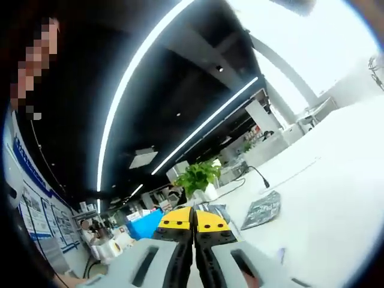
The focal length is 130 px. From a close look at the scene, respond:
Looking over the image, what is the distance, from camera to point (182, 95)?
2.790 meters

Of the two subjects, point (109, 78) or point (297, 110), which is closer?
point (109, 78)

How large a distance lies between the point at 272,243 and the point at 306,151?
517 millimetres

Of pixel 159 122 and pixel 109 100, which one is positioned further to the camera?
pixel 159 122

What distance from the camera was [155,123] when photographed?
10.242 ft

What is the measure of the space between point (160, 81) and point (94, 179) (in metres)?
4.149

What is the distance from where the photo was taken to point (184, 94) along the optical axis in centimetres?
278.3

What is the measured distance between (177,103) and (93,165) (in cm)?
315.3

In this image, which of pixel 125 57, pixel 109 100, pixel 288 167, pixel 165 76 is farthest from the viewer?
pixel 165 76

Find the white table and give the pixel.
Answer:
[336,180]

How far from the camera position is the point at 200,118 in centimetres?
404.1

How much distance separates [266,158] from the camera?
3.358ft

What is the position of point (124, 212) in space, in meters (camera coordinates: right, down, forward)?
(-3.597, 3.091, 4.751)

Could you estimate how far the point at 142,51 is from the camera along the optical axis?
118.4cm

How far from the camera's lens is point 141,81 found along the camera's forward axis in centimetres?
188.7

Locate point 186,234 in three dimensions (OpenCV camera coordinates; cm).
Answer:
(-0.8, 5.4, 6.6)

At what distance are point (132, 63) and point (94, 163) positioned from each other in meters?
3.150

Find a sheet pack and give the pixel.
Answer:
[223, 213]

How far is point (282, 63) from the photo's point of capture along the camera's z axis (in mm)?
1619
